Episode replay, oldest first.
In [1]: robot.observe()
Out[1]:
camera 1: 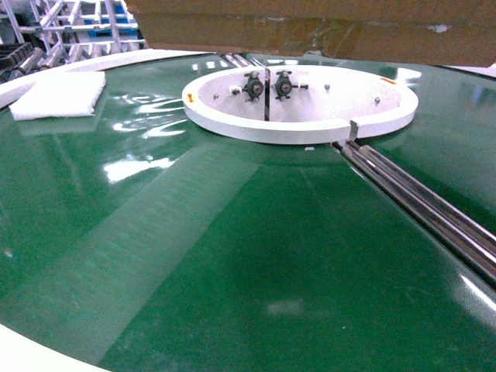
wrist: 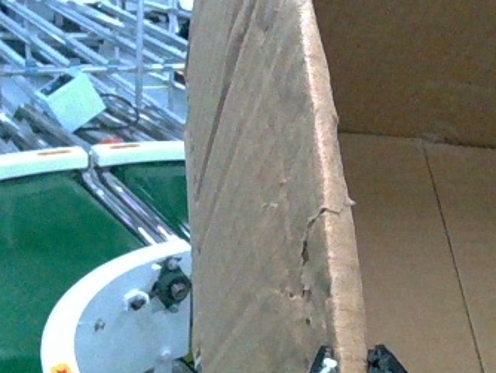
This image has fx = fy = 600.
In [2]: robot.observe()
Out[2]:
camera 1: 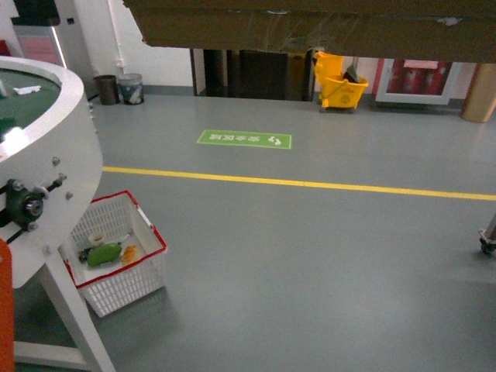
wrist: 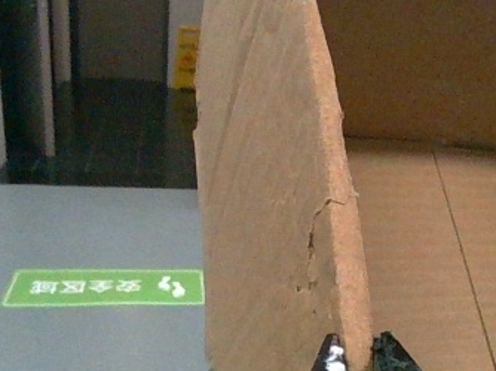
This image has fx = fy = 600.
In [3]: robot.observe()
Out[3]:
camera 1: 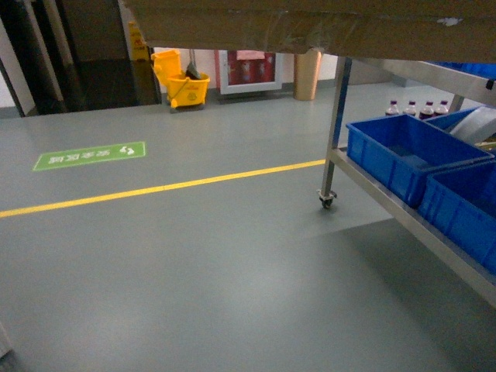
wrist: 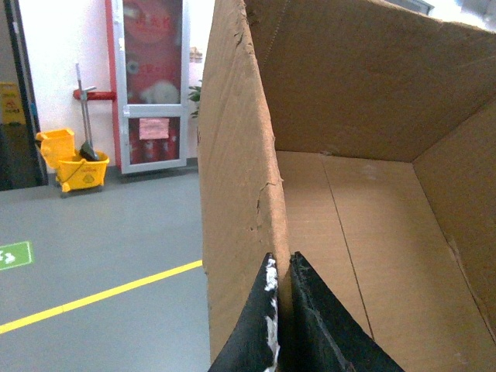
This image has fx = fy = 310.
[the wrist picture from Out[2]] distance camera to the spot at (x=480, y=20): 297 mm.
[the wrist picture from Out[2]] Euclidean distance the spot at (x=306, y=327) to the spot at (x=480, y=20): 241 mm.
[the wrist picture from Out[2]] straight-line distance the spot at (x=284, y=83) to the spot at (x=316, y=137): 30 mm.
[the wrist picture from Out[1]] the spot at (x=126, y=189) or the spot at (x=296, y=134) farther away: The spot at (x=126, y=189).
